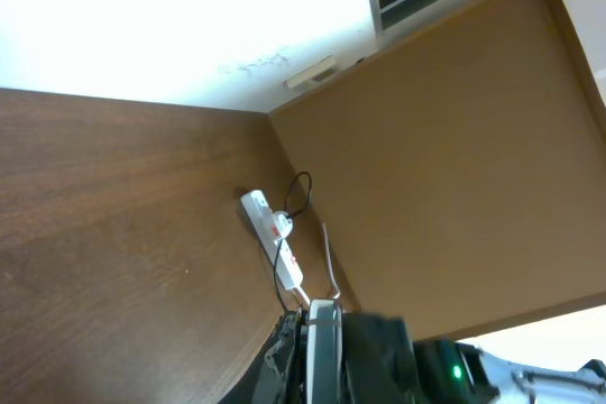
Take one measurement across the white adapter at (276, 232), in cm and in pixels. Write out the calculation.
Actual size ≈ 20.7 cm
Opposite edges: (256, 190), (301, 283)
Size in pixels = √((301 − 256)² + (283 − 190)²) = 103 px
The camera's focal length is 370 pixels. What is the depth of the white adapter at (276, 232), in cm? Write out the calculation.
Depth = focal length × actual size / size in pixels = 370 × 20.7 / 103 = 74.4 cm
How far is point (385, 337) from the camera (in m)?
0.351
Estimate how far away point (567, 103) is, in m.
0.902
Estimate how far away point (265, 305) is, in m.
0.622
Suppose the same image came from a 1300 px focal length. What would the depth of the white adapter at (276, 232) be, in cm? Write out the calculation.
Depth = focal length × actual size / size in pixels = 1300 × 20.7 / 103 = 261.3 cm
